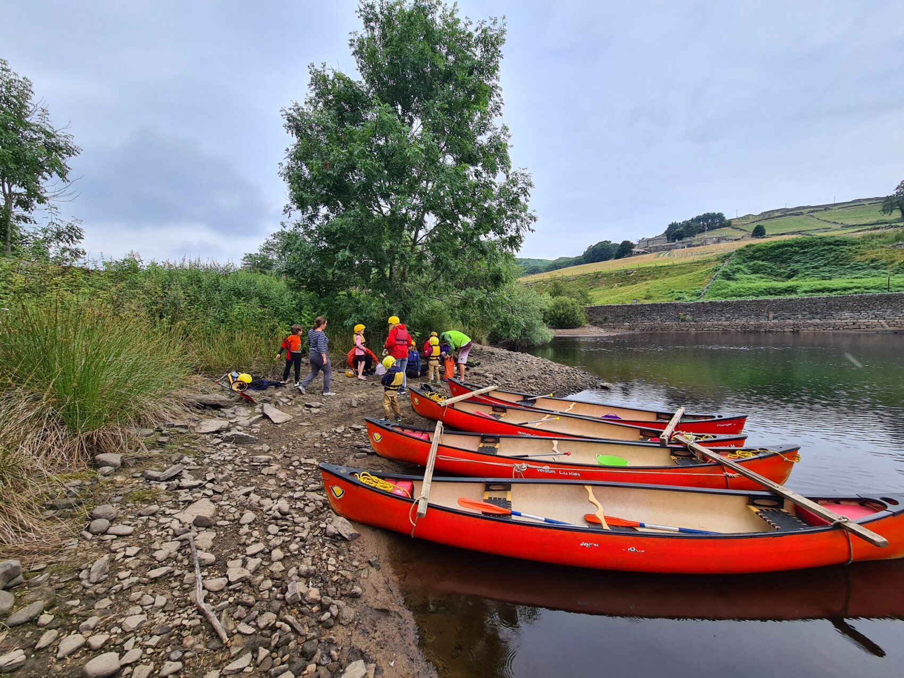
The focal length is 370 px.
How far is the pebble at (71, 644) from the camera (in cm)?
254.3
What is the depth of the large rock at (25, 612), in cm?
266.0
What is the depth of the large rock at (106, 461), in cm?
441.8
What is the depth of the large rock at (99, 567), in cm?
310.9
